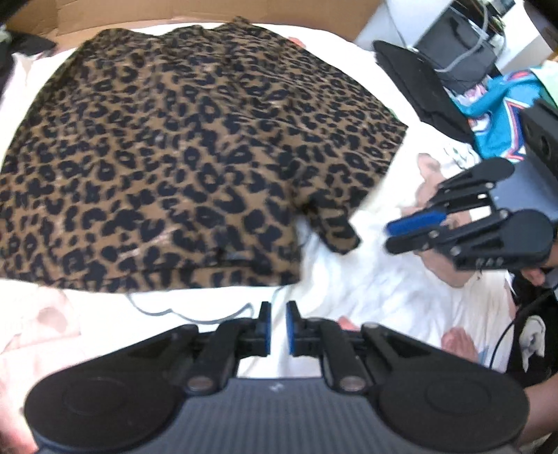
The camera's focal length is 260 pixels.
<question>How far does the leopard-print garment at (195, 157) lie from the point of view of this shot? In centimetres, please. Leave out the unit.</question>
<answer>22.5</answer>
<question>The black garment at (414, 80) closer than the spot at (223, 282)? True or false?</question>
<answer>false</answer>
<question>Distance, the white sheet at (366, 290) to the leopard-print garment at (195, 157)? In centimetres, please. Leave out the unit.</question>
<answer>21.9</answer>
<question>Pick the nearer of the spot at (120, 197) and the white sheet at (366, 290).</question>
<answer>spot at (120, 197)</answer>
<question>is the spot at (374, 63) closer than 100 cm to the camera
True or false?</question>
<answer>true</answer>
